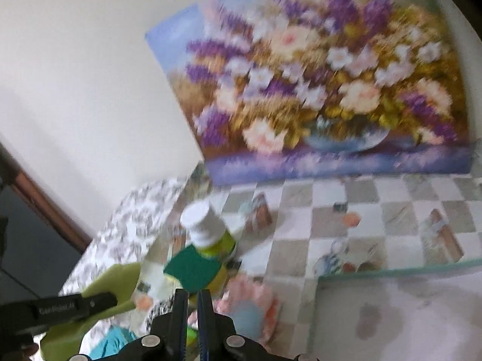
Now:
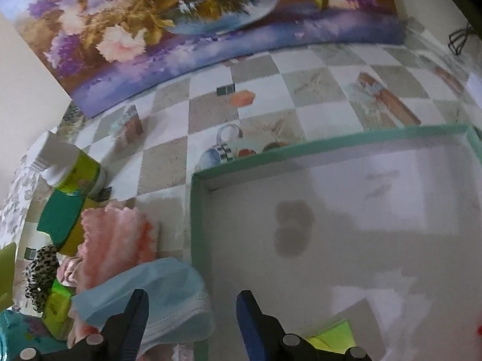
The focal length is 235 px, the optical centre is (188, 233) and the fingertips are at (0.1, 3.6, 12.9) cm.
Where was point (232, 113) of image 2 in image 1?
[343, 231]
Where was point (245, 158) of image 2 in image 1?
[350, 274]
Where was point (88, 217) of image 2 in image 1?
[235, 285]
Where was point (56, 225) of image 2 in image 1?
[189, 277]
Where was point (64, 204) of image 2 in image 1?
[199, 263]
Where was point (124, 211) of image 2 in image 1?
[261, 289]
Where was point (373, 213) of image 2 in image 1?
[416, 319]
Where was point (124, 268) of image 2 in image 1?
[255, 328]
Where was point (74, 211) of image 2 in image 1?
[211, 273]
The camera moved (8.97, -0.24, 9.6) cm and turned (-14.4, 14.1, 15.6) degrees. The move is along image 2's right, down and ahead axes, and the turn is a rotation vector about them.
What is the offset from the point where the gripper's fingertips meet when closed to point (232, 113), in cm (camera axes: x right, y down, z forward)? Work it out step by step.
Match in image 1: (343, 231)
Lens distortion: too large to triangulate
Depth by eye ≈ 23.6 cm
Right of the camera ≈ 4.9 cm
Down from the camera ≈ -13.5 cm
Offset = (right, down, depth) − fingertips = (4.9, -13.5, 23.6) − (0.1, 3.6, 12.9) = (4.8, -17.1, 10.7) cm
Between the fingers? no
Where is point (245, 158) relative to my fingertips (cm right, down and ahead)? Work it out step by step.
Match in image 1: (350, 274)
Lens distortion: too large to triangulate
Depth by eye ≈ 17.4 cm
Right of the camera ≈ 4.5 cm
Down from the camera ≈ -5.9 cm
Offset = (right, down, depth) − fingertips = (4.5, -5.9, 17.4) − (0.1, 3.6, 12.9) = (4.4, -9.5, 4.5) cm
Between the fingers? no
